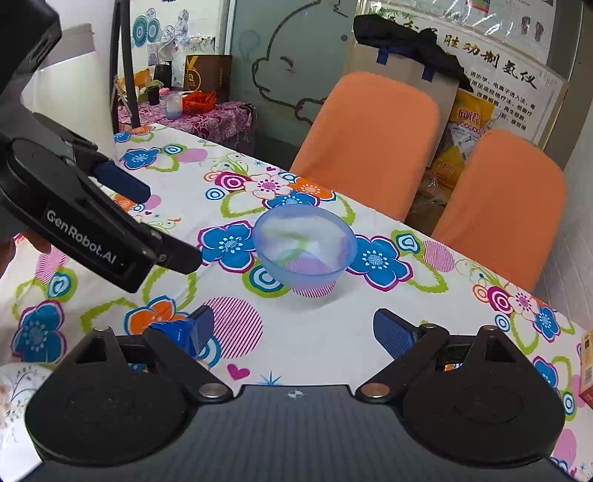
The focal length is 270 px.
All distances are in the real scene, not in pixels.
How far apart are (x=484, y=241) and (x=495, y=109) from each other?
2.073 ft

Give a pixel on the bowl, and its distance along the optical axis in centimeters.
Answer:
(305, 246), 31.7 centimeters

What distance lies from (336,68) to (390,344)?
1379mm

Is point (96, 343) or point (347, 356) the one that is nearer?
point (96, 343)

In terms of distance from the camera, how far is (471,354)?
0.066 metres

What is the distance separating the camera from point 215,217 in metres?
0.333

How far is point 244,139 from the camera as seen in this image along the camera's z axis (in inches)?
57.48

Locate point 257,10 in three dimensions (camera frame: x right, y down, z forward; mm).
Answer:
(-218, -1287, 1126)

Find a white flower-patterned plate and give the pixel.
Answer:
[14, 386]

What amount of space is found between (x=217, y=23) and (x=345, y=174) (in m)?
1.416

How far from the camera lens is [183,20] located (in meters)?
1.368

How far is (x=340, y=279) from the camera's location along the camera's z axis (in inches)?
11.37

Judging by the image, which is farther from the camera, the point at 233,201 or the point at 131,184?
the point at 233,201

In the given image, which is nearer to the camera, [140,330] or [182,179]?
[140,330]

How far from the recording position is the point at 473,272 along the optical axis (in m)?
0.326

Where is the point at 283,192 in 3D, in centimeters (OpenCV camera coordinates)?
(-1.9, -7.1, 38.8)

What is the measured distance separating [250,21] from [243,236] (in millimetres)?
1530

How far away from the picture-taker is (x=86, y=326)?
195 mm

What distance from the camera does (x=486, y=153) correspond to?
60.5cm
